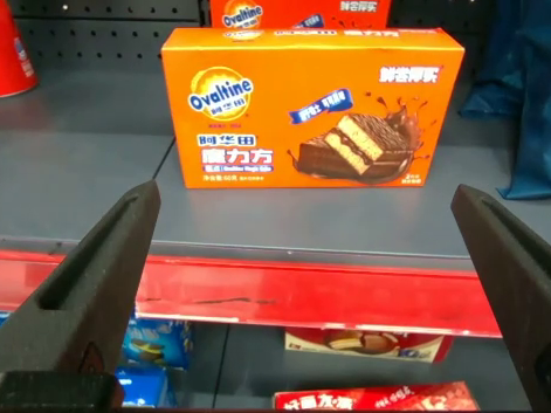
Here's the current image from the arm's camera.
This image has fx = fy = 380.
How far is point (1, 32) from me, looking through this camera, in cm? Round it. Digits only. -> 38
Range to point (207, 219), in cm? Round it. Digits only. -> 26
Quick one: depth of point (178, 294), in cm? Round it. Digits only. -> 25
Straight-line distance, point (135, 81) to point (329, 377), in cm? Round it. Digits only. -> 51
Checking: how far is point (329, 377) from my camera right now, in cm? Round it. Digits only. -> 61
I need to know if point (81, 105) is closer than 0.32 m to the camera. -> Nope.
